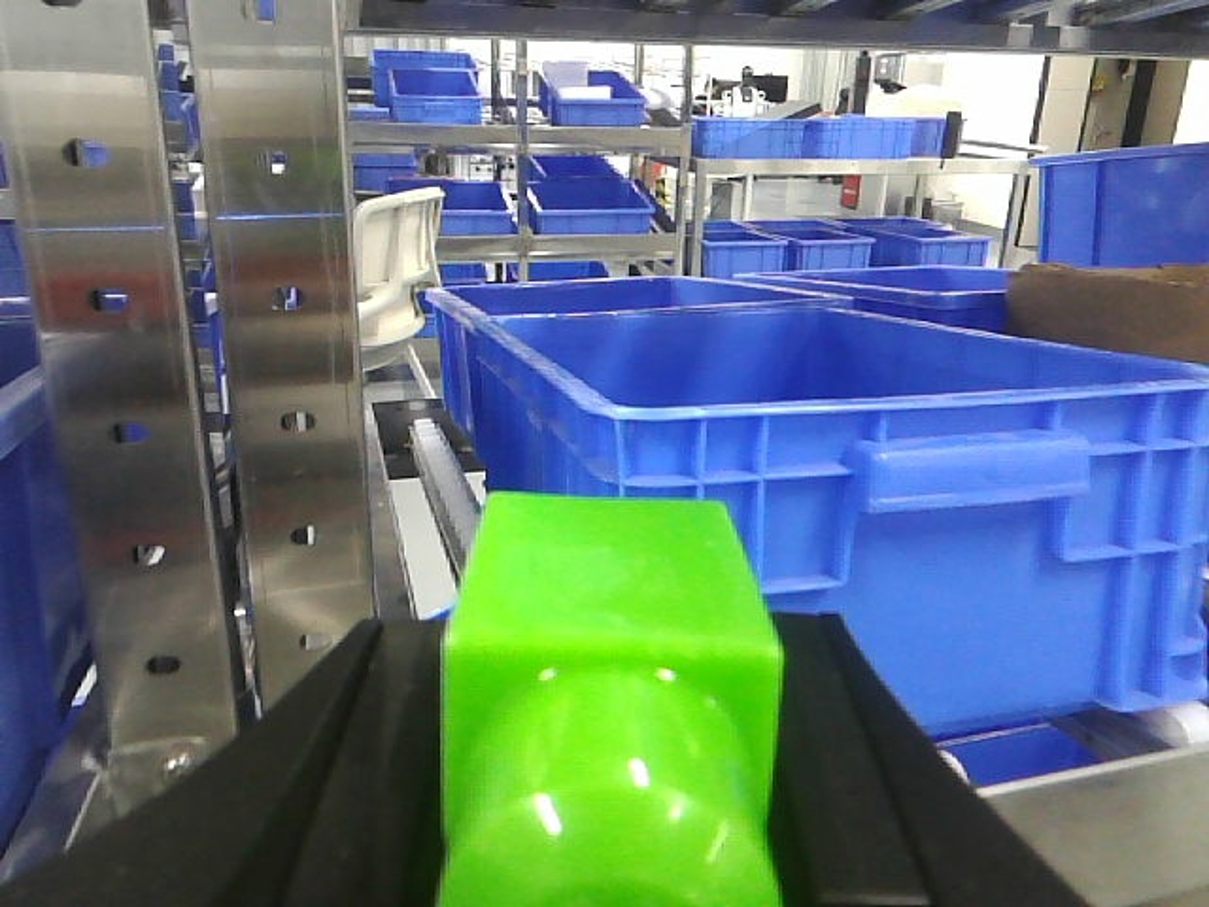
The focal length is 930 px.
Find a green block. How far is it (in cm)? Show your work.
Pixel: (609, 626)
Edge pixels: (442, 698), (780, 701)
Apparent span = √((780 - 442)² + (701 - 698)²) = 338 px
True span ≈ 3.2 cm
Distance = focal length · true span / apparent span = 930 · 3.2 / 338 = 8.8 cm
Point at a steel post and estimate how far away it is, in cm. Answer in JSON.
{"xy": [114, 378], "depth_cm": 33.9}
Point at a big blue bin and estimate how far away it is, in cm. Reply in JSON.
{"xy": [851, 475], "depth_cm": 37.9}
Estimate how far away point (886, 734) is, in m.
0.091
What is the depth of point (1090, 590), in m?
0.434
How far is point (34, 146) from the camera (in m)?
0.320
